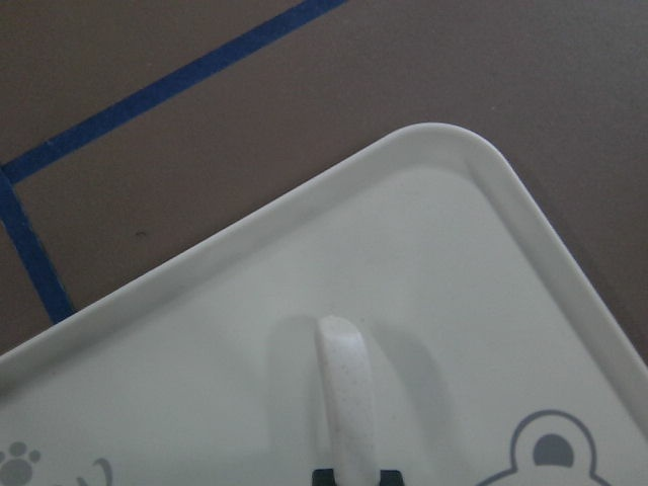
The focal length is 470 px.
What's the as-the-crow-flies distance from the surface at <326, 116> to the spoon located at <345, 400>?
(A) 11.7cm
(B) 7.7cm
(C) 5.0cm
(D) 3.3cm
A
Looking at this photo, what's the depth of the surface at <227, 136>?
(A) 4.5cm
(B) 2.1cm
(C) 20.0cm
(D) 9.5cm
C
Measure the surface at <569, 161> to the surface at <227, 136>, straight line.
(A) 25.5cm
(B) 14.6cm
B
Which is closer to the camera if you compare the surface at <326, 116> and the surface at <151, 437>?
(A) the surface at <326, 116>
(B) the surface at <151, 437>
B
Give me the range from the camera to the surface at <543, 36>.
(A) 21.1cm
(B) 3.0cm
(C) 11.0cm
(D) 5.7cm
A
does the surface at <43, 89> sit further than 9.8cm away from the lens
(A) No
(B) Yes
B
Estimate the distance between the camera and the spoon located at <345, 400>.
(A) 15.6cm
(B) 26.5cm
A
